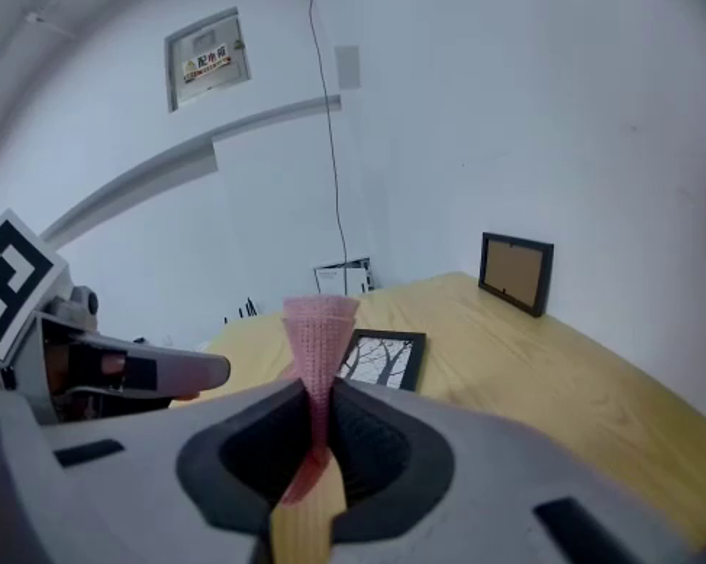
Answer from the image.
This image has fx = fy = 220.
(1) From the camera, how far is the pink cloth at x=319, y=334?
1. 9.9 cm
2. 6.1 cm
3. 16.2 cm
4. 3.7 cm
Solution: 1
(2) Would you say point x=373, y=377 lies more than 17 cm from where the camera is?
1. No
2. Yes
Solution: 2
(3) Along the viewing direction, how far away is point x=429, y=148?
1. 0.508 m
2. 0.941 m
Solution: 1
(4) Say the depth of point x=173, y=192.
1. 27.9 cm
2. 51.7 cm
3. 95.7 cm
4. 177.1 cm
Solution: 3
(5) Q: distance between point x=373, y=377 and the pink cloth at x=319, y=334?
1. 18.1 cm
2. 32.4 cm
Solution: 1
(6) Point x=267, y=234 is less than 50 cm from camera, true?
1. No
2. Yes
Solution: 1
